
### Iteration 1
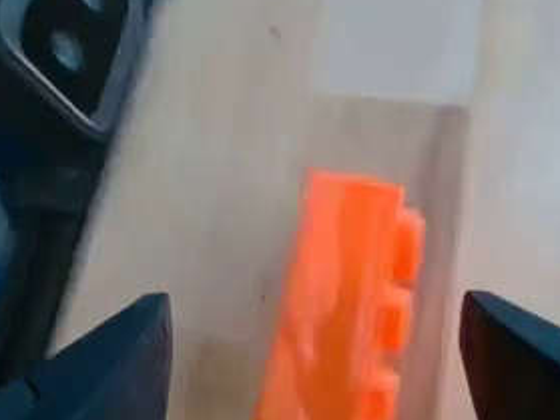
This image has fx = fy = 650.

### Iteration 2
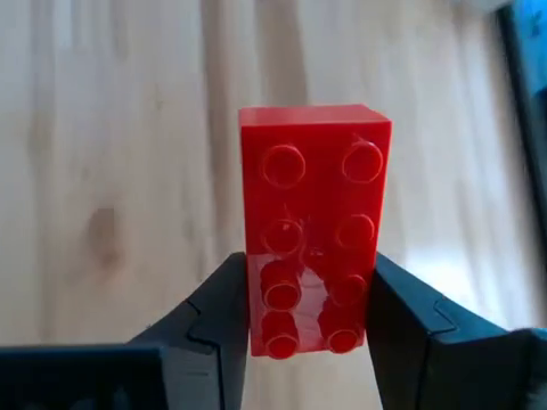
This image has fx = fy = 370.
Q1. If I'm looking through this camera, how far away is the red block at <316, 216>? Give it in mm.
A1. 84 millimeters

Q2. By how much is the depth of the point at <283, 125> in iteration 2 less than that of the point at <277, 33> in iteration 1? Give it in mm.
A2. 109 millimeters

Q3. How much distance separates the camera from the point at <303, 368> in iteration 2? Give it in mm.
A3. 248 millimeters

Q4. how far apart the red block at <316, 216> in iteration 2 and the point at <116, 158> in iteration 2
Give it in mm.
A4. 159 millimeters

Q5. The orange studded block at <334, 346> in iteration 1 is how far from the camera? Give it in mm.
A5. 120 millimeters

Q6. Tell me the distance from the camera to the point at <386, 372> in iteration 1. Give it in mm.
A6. 125 millimeters

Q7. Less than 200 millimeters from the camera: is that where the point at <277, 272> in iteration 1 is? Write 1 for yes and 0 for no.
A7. 1

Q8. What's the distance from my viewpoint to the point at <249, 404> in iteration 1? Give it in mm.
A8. 148 millimeters

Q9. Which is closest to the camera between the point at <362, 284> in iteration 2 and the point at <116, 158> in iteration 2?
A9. the point at <362, 284> in iteration 2

